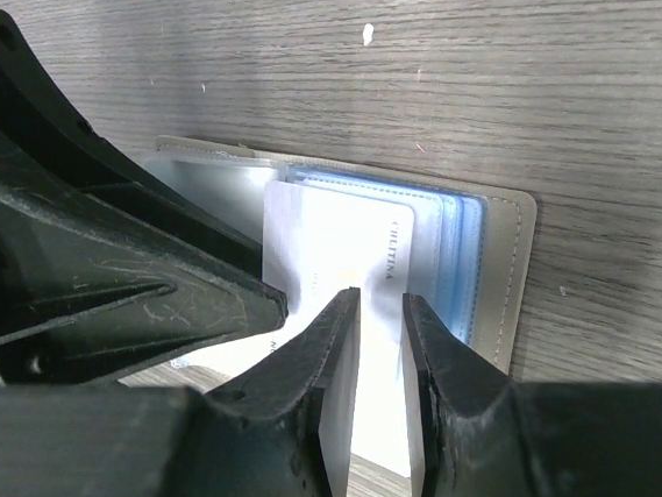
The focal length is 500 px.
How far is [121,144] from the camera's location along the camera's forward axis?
0.250 meters

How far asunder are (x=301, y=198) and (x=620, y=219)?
95 mm

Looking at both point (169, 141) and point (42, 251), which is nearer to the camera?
point (42, 251)

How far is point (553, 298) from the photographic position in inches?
5.17

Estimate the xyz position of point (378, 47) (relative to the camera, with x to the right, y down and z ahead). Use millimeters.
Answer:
(14, -60, 148)

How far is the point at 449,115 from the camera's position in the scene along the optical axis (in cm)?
13.9

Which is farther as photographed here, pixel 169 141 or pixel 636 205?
pixel 169 141

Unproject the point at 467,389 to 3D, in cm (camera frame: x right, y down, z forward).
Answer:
(2.1, 2.2, 7.6)

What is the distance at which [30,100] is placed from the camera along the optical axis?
15.2 centimetres

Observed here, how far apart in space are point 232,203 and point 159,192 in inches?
1.35

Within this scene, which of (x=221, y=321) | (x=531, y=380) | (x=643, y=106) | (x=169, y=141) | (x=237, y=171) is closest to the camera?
(x=643, y=106)

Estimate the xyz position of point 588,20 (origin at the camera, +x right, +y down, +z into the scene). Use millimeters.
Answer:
(60, -53, 111)

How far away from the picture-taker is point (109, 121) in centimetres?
25.2

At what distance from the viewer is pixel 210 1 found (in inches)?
7.43

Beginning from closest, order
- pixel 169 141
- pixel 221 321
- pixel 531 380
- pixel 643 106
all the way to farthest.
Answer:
pixel 643 106 → pixel 531 380 → pixel 221 321 → pixel 169 141

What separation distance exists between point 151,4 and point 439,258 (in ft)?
0.522

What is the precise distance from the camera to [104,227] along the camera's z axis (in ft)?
0.466

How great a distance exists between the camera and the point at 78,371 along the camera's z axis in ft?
0.534

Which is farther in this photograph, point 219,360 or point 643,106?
point 219,360

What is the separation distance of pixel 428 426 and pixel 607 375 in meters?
0.077

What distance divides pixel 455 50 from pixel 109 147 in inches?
4.46

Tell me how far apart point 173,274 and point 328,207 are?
5.1cm

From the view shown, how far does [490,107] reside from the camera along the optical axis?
0.428 feet
